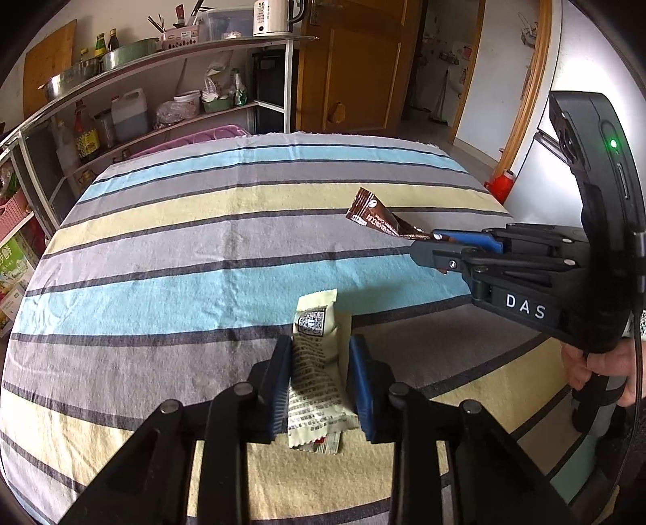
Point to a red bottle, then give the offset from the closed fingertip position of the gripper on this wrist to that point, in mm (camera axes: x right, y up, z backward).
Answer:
(501, 184), offset (871, 482, -761)

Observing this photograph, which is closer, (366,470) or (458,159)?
(366,470)

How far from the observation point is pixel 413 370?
4.82 inches

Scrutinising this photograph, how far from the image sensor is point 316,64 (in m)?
0.808

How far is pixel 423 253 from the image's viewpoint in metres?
0.157

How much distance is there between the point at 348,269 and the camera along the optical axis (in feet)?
0.539

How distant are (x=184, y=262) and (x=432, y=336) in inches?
6.79

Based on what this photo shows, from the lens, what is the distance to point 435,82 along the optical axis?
2.310 metres

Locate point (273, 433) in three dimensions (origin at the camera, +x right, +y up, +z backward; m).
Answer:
(-0.014, -0.048, -0.065)

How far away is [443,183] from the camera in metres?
0.265

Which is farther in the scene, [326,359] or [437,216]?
[437,216]

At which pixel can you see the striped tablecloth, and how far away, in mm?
(182, 250), 165 mm

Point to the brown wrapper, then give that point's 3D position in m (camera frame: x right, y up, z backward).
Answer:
[374,214], at (0.040, 0.046, -0.175)

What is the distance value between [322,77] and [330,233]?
1125mm

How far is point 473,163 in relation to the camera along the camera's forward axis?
1.781 m

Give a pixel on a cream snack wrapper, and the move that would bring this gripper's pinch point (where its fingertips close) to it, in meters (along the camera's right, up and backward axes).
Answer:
(317, 364), offset (-0.001, -0.005, 0.020)

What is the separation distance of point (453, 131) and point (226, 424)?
283.5 cm

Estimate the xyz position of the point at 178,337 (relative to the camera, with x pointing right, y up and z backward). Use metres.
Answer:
(-0.081, -0.034, -0.123)

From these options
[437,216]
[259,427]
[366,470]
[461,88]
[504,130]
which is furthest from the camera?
[461,88]

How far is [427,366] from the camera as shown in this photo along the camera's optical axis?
124mm

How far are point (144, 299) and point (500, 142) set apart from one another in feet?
8.665
